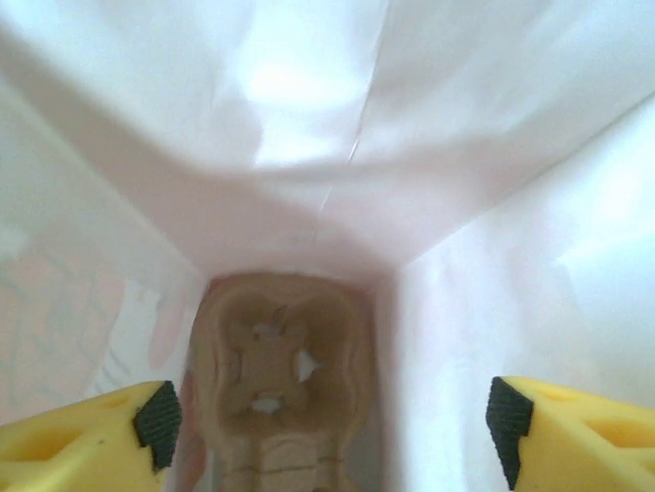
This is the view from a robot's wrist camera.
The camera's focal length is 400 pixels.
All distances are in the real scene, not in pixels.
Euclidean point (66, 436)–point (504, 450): 9 centimetres
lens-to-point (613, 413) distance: 7 centimetres
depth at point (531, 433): 8 centimetres
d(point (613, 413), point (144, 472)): 9 centimetres
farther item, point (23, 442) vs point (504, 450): point (504, 450)
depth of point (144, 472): 8 centimetres
